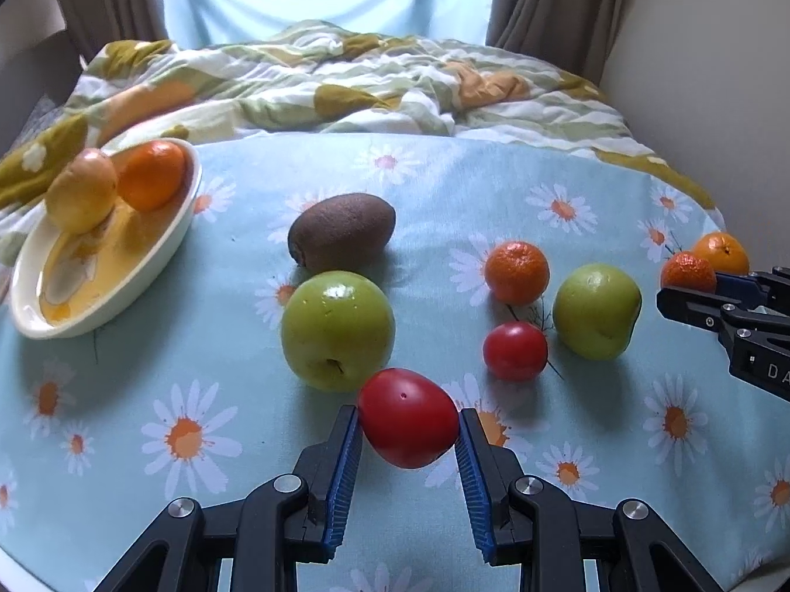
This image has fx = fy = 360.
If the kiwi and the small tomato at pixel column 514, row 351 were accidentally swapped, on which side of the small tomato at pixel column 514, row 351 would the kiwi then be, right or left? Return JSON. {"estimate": "right"}
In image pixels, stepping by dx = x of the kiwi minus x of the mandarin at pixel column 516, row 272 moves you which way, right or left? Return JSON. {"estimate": "left"}
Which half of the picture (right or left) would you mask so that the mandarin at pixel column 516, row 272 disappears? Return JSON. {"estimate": "right"}
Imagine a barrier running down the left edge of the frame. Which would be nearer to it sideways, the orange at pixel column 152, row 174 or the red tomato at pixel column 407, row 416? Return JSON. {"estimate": "the orange"}
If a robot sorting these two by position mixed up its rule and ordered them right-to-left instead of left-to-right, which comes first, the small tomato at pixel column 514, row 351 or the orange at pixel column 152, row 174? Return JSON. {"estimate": "the small tomato"}
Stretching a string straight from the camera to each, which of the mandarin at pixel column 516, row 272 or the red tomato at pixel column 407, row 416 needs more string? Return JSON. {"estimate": "the mandarin"}
